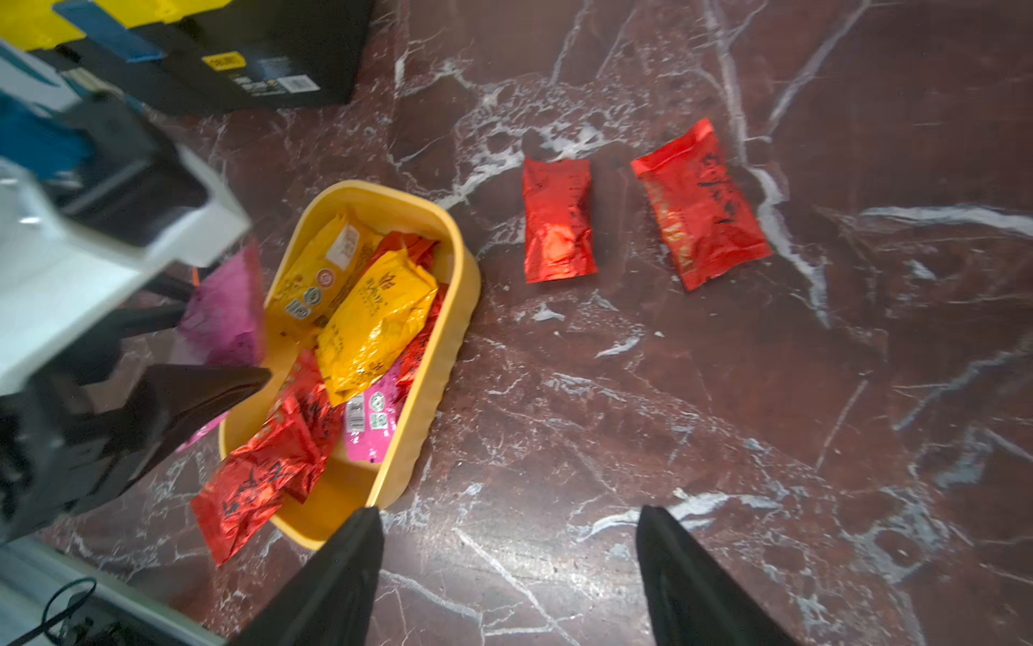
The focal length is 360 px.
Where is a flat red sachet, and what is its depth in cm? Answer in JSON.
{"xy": [556, 220], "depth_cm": 27.1}
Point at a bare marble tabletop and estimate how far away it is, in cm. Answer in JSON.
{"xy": [727, 420], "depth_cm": 24.2}
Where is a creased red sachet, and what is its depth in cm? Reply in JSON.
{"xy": [245, 492], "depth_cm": 24.5}
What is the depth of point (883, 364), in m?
0.221
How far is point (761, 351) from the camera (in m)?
0.242
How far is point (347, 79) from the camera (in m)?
0.398
